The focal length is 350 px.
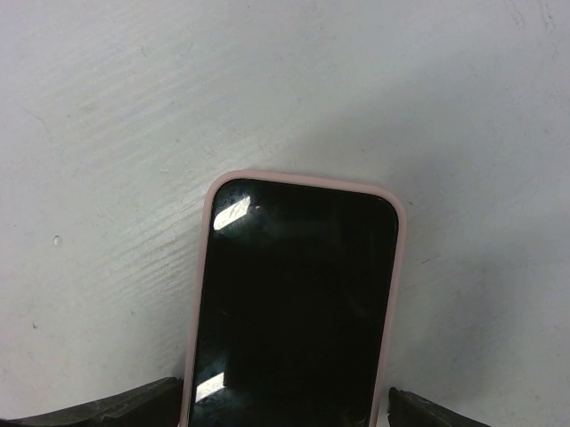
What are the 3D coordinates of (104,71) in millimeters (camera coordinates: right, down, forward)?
(-61, -48, 118)

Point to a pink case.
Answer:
(198, 298)

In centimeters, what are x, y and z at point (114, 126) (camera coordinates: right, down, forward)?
(-6.0, -3.1, 12.4)

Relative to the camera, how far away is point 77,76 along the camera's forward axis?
0.119 m

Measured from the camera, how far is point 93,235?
13.5 cm

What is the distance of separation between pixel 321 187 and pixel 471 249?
66 millimetres

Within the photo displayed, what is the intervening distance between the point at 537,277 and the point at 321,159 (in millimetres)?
98

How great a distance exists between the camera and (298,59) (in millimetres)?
116

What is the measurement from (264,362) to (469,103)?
0.373 feet

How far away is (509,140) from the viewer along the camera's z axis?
0.122 m

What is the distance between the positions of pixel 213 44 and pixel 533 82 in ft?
0.352

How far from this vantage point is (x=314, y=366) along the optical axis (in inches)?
4.80

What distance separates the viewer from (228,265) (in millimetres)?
120

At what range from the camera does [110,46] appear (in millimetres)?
116

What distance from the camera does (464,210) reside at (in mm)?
131
